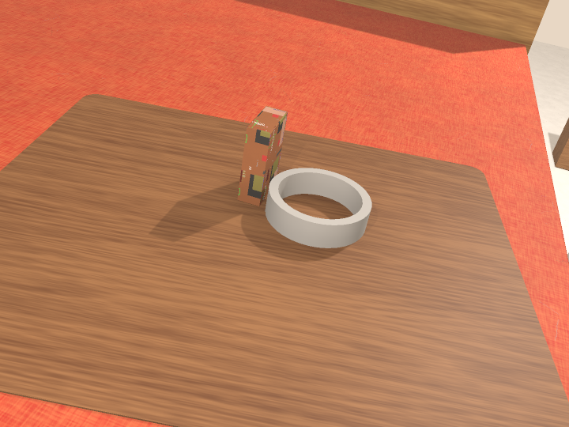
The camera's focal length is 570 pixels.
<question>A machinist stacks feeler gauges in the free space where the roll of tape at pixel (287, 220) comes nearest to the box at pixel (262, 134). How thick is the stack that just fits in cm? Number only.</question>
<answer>0.4</answer>
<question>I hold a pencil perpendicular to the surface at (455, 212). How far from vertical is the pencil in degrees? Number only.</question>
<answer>0</answer>
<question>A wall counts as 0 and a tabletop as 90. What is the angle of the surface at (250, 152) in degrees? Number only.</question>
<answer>0</answer>
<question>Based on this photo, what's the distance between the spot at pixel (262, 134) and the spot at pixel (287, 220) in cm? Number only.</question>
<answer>7.5</answer>
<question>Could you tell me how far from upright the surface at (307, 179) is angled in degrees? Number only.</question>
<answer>0</answer>
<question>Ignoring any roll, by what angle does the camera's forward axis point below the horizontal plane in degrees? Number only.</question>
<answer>34</answer>
